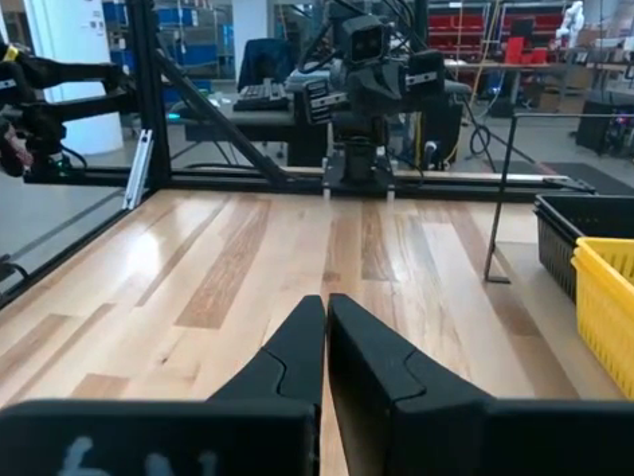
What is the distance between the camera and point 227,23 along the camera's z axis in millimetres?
4672

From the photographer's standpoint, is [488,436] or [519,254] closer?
[488,436]

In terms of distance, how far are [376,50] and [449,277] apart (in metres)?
0.305

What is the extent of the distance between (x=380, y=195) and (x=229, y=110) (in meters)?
0.669

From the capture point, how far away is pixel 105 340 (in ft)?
1.262

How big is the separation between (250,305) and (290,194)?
1.190ft

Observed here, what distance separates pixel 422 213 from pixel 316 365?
2.145 feet

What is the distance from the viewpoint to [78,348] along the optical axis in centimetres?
37.3

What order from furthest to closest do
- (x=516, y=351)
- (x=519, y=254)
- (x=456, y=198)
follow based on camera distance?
1. (x=456, y=198)
2. (x=519, y=254)
3. (x=516, y=351)

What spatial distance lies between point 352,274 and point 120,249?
1.016 ft

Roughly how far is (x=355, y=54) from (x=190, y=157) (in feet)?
1.660

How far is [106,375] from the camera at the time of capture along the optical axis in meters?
0.345

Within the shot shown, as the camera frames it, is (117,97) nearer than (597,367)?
No

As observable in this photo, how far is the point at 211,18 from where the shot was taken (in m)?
4.660

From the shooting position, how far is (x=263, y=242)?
58.8cm

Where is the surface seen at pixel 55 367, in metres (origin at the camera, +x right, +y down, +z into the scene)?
(-0.222, 0.110, 0.350)

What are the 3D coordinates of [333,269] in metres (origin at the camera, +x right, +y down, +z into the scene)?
(0.019, 0.038, 0.523)

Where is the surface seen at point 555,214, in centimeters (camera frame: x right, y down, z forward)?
(21.1, -2.1, 40.3)

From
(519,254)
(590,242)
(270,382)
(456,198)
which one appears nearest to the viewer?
(270,382)

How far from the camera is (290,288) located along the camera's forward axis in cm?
48.1

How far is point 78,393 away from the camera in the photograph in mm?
325

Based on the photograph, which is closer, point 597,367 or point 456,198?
point 597,367

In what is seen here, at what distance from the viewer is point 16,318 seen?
41.2 centimetres
